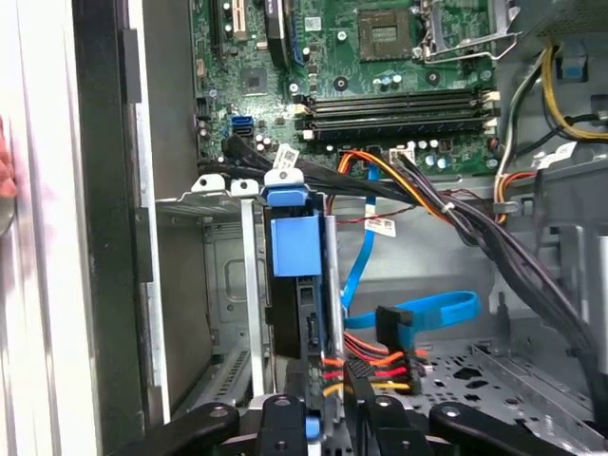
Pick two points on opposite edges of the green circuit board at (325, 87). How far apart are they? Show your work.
Real span ≈ 24.3 cm
Edge pixels: (197, 87), (492, 87)
Apparent span = 492 - 197 = 295 px
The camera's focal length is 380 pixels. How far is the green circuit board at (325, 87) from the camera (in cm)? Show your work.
Distance from the camera = focal length · real span / apparent span = 380 · 24.3 / 295 = 31.3 cm
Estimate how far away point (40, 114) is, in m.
0.334
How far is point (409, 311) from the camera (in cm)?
20.1
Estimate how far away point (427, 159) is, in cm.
30.0
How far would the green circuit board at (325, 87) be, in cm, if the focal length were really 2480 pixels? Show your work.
Distance from the camera = focal length · real span / apparent span = 2480 · 24.3 / 295 = 204.3 cm
